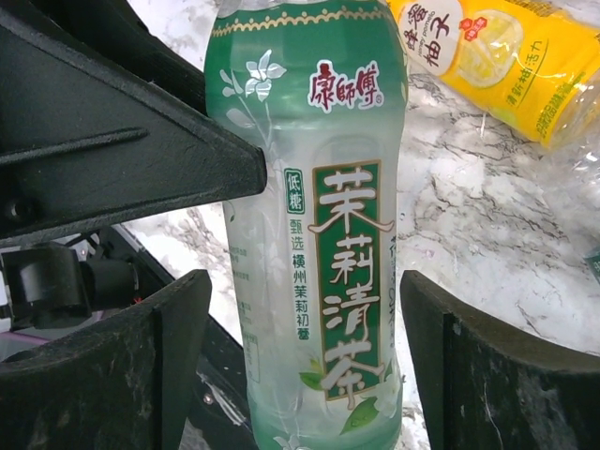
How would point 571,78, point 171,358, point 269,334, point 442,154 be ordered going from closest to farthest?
point 171,358, point 269,334, point 571,78, point 442,154

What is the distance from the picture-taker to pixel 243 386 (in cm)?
43.2

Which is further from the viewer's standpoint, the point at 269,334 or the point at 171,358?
the point at 269,334

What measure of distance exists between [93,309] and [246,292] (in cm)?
39.8

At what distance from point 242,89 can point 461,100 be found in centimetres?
24.1

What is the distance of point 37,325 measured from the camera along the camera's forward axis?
40.7 cm

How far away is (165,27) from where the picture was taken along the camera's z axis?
0.500m

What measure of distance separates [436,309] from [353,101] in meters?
0.059

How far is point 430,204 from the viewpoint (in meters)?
0.315

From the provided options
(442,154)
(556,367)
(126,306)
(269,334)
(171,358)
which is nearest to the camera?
(556,367)

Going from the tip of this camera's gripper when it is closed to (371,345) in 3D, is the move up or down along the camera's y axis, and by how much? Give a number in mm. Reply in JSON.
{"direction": "down", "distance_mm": 21}

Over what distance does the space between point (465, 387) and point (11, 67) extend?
14.1 centimetres

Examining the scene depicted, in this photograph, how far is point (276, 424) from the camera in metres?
0.143

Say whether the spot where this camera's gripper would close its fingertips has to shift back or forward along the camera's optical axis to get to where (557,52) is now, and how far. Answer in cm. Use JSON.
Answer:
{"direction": "forward", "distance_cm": 5.7}

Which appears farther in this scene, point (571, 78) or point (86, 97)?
point (571, 78)

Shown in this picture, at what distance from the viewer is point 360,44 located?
0.347ft

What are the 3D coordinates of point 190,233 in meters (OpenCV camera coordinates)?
(-0.125, 0.010, 0.475)

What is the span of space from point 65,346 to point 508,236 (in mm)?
280

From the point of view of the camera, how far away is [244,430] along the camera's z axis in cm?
42.5

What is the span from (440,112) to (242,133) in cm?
23.7

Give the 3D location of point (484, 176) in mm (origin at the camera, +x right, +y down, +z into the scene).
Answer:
(136, -36, 292)

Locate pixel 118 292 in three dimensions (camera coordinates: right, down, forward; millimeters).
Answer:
(-212, 79, 487)

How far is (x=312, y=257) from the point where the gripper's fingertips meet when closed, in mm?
30

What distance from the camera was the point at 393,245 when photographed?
5.15 inches

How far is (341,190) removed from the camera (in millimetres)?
116

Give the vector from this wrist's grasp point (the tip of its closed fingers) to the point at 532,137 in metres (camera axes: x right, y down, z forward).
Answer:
(0.137, -0.071, 0.084)

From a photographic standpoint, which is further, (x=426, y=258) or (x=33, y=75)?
(x=426, y=258)
